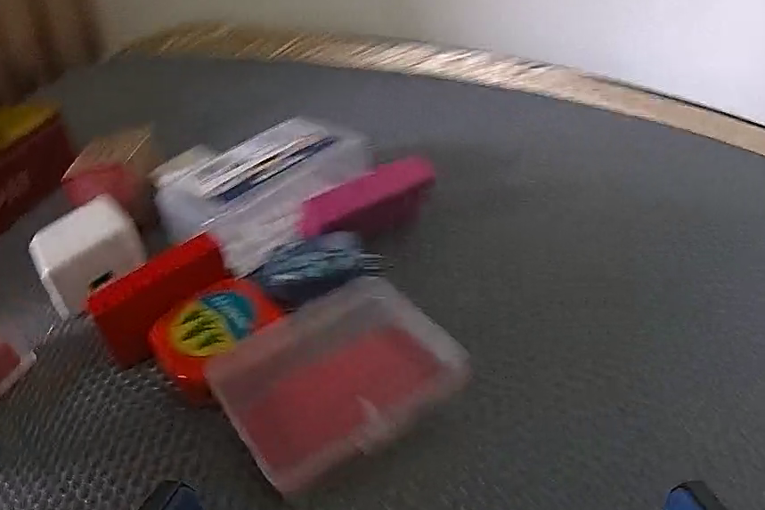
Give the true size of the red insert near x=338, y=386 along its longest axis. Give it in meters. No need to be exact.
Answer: 0.06 m.
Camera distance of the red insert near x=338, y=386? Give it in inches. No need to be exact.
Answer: 6 in.
